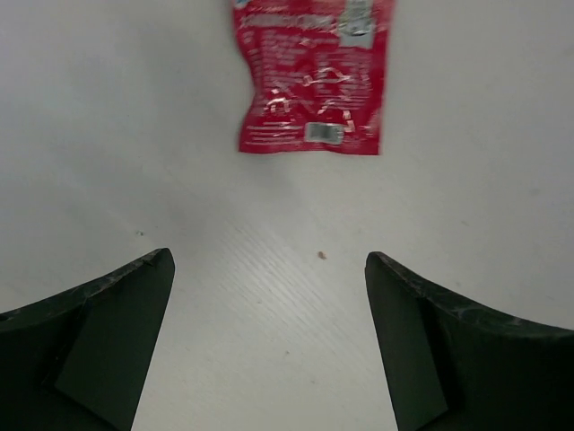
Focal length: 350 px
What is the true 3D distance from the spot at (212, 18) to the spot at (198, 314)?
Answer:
roughly 18.5 cm
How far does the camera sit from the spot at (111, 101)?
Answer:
Close to 20.1 cm.
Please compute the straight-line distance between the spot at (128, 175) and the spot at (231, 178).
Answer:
Looks like 6.2 cm.
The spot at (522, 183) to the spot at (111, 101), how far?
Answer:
Just about 26.7 cm.
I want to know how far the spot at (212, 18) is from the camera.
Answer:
It's 19.3 cm away.
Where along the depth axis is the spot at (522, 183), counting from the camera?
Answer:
Around 23.6 cm.
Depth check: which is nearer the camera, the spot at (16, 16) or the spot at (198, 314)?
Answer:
The spot at (16, 16), by the look of it.
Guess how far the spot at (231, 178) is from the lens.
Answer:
It's about 21.9 cm away.
